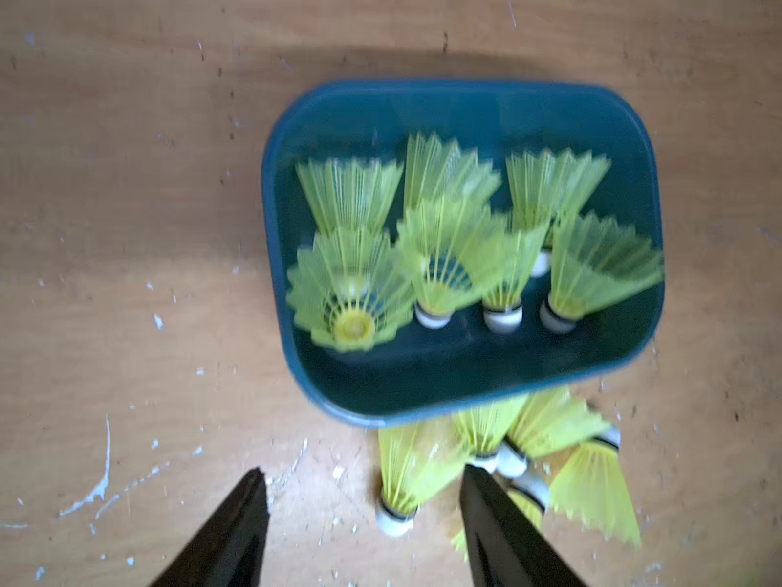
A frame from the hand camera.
tcp to the shuttlecock at [607, 261] along the approach axis, how far
Use a full sentence.
To be level with the shuttlecock at [607, 261], the gripper must still advance 5.6 inches.
What's the horizontal offset of the shuttlecock at [607, 261] from the tool tip in this view? Use a full sentence.
I need to move sideways to line up with the shuttlecock at [607, 261], and the move is 6.6 inches to the right.
In the wrist cam view, is the shuttlecock at [607, 261] up or down from where the gripper points, and by how much? Use a full sentence.
In the gripper frame, the vertical correction needed to align with the shuttlecock at [607, 261] is 0.3 inches up.
